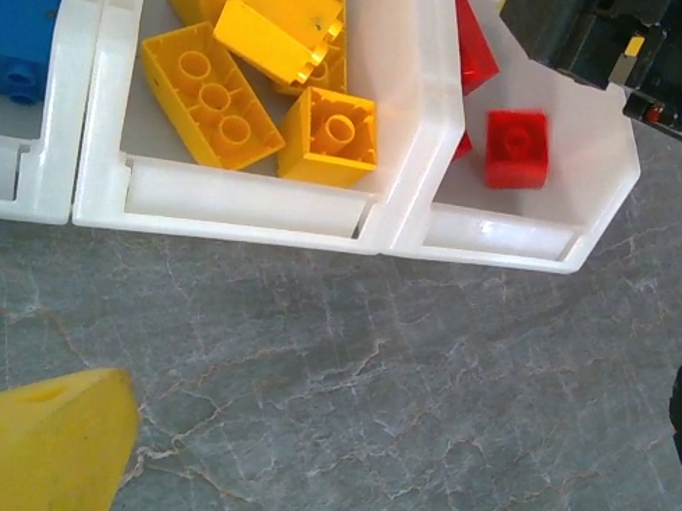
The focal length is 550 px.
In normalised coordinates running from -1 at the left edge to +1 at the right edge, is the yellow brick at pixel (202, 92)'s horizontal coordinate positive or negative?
Negative.

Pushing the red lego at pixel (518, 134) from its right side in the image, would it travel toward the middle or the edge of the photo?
The middle.

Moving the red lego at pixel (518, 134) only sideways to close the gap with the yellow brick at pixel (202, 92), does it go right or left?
Left.

